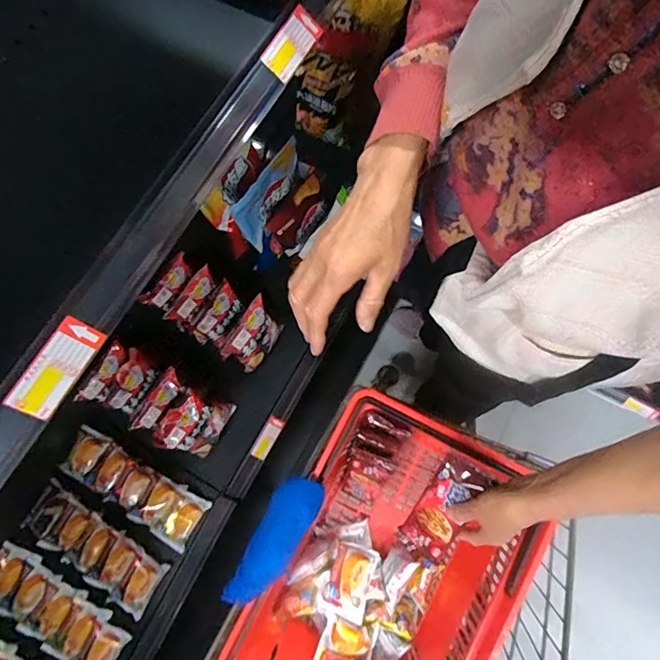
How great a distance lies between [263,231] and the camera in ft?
2.998

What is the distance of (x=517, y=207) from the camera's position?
28.9 centimetres

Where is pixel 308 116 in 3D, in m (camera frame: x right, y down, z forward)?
(-0.053, -0.521, 1.030)

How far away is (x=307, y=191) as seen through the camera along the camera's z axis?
87.3cm

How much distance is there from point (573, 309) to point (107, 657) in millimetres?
982

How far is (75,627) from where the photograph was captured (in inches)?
31.20

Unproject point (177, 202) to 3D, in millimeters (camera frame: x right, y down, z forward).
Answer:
(-161, -134, 450)

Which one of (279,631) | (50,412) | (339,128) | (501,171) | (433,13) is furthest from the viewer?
(339,128)

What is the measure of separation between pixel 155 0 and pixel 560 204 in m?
0.525

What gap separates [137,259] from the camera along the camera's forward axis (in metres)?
0.430

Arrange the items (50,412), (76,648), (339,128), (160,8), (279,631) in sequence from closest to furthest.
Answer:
(50,412), (160,8), (279,631), (76,648), (339,128)

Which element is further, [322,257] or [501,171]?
[322,257]

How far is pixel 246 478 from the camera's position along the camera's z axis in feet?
2.960

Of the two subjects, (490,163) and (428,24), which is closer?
(490,163)

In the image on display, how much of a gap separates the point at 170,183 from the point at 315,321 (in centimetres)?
21.9

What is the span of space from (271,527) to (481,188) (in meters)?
0.484

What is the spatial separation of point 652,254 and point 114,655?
3.362 feet

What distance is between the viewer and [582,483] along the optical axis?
403mm

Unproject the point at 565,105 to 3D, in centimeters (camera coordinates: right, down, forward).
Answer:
(12.9, -12.3, 22.8)

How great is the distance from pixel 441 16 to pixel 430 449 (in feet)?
2.274

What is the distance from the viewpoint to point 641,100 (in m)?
0.197

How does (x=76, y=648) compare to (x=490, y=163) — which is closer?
(x=490, y=163)

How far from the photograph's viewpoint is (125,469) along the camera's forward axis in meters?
0.878
